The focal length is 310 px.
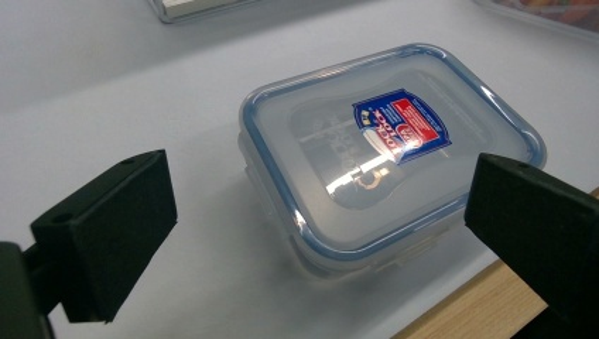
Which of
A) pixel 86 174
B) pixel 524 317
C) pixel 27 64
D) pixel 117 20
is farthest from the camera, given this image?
pixel 117 20

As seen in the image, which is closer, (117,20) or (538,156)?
(538,156)

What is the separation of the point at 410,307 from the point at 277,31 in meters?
0.218

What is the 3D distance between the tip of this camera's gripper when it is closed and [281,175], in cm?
2.1

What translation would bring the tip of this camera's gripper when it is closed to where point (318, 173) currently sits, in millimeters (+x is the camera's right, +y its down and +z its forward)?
(-2, -1, 13)

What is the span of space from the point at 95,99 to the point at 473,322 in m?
0.250

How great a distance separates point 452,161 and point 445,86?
45mm

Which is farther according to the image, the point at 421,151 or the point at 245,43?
the point at 245,43

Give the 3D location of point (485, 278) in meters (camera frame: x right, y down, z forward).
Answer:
(0.094, 0.055, 0.153)

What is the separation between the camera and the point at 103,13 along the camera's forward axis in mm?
244

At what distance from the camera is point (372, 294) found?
14.5cm

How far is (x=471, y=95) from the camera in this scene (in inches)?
5.96

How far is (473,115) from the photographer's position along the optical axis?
0.146 m

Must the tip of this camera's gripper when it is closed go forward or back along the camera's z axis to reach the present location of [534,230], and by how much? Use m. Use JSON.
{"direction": "back", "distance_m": 0.043}

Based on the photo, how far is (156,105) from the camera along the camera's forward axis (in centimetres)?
19.8

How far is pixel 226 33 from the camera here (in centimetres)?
24.3

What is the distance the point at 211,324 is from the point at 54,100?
0.173 meters

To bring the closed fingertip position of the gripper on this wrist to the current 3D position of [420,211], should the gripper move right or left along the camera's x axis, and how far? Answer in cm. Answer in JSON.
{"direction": "right", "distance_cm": 3.8}

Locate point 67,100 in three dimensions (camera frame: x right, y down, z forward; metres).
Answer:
(-0.149, -0.044, 0.194)

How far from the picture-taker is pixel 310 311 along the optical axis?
139 millimetres

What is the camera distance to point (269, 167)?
125 mm

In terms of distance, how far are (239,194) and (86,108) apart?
11.7 centimetres

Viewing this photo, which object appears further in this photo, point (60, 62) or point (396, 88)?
point (60, 62)

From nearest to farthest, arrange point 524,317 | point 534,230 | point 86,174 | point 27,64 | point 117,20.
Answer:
point 534,230, point 524,317, point 86,174, point 27,64, point 117,20

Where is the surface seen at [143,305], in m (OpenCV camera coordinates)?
(-0.069, 0.060, 0.135)

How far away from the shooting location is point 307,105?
0.464 ft

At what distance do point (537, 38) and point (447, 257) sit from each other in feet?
0.792
